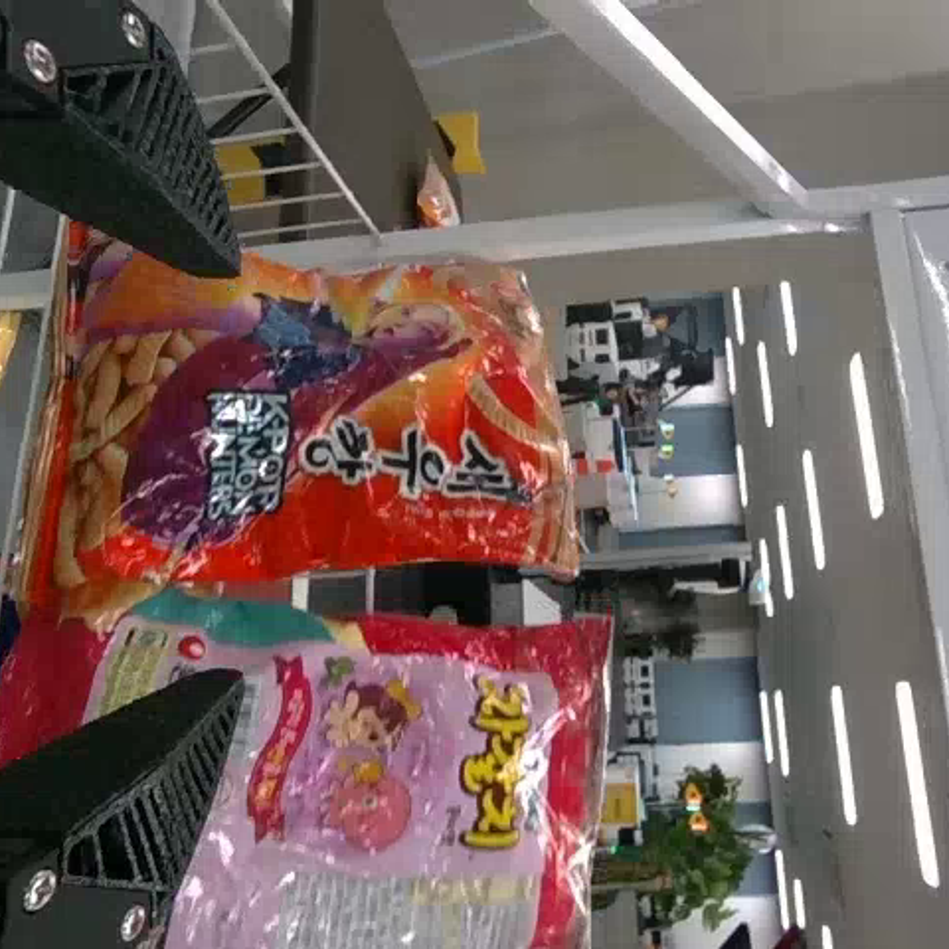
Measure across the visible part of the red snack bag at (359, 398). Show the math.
Physical size ≈ 20.2 cm
Edge pixels: (45, 414), (555, 389)
Size in pixels = √((555 - 45)² + (414 - 389)²) = 511 px
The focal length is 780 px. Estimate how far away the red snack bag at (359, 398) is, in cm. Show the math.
Depth = focal length · physical size / size in pixels = 780 · 20.2 / 511 = 30.8 cm
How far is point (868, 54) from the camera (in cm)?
163.4
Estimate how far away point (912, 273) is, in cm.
35.4
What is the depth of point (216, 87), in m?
1.872
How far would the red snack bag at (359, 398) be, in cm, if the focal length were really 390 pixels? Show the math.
Depth = focal length · physical size / size in pixels = 390 · 20.2 / 511 = 15.4 cm
